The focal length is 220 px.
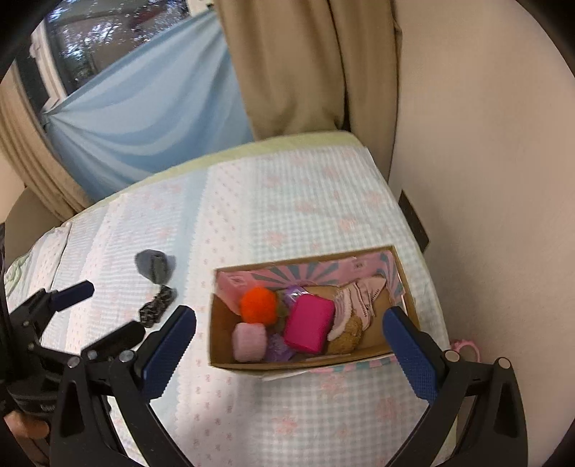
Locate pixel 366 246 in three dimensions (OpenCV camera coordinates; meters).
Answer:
(0.169, 0.010, 0.460)

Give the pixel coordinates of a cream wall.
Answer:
(485, 180)

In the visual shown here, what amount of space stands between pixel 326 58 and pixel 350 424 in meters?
0.94

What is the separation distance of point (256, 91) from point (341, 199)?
0.50 metres

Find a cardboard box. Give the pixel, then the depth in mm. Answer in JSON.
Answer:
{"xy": [306, 365], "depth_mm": 265}

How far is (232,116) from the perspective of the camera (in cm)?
87.9

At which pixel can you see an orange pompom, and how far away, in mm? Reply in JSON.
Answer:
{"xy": [257, 304], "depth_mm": 364}

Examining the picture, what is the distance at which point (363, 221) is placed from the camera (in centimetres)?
49.7

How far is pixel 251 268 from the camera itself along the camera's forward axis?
0.38m

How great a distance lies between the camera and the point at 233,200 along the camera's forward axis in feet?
2.02

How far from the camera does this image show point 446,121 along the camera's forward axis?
39.9cm

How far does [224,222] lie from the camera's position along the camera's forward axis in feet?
1.88

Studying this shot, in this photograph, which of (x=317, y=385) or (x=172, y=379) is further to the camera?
(x=172, y=379)

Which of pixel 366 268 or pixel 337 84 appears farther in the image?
pixel 337 84

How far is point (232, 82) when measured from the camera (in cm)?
74.5

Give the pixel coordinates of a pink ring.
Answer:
(465, 347)

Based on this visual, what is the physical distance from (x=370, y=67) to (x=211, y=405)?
101.0 cm

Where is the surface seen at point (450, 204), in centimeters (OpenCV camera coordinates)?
(44.2, -10.5, 47.9)

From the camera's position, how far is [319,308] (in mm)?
363

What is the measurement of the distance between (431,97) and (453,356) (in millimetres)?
659

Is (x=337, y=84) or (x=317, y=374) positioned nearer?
(x=317, y=374)

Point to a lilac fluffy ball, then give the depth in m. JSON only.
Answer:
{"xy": [249, 341], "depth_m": 0.336}

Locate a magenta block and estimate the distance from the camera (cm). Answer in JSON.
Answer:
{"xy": [309, 328], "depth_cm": 34.5}
